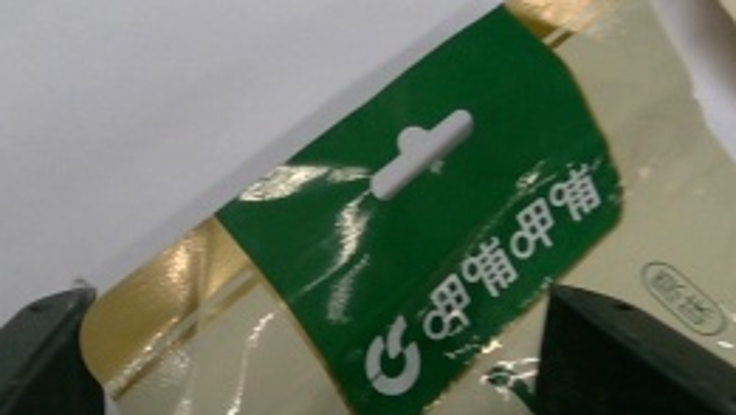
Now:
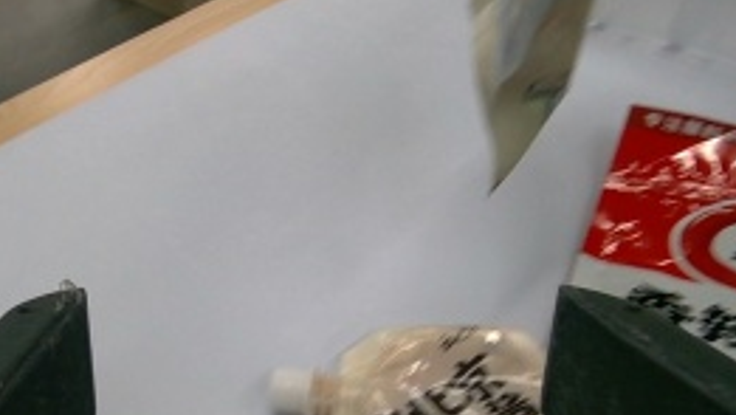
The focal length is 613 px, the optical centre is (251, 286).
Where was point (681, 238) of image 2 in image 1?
out of view
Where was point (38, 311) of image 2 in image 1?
on the gripper
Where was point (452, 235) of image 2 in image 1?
out of view
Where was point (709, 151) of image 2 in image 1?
out of view
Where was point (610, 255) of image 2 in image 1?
out of view
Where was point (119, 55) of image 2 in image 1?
out of view
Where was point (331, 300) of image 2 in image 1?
out of view
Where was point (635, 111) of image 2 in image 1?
out of view
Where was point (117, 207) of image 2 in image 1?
out of view
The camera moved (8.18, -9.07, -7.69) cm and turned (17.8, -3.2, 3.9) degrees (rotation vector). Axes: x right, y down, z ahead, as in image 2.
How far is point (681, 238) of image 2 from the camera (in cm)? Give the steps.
Match in image 1: out of view, so can't triangulate
Depth by eye ≈ 28.0 cm
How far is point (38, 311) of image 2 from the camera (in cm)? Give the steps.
Match in image 1: it moves with the camera, so can't triangulate
Depth by eye ≈ 8.8 cm
